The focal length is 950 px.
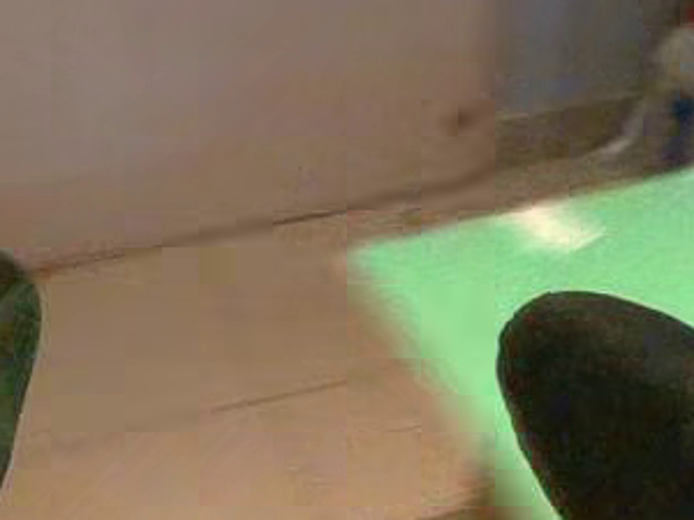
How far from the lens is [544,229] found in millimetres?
543

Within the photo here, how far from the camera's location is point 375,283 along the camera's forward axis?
0.502m

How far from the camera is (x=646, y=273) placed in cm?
50.7

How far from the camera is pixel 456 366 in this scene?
17.55 inches

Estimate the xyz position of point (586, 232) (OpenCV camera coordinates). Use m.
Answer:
(0.130, -0.015, 0.540)

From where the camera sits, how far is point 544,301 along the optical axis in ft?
0.343

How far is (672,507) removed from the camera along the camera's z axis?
7.8 centimetres

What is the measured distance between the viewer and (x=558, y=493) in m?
0.098

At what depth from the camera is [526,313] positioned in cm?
10.6

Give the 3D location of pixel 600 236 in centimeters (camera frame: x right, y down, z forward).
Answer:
(13.6, -1.3, 53.6)

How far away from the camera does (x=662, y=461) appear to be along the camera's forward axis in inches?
3.14
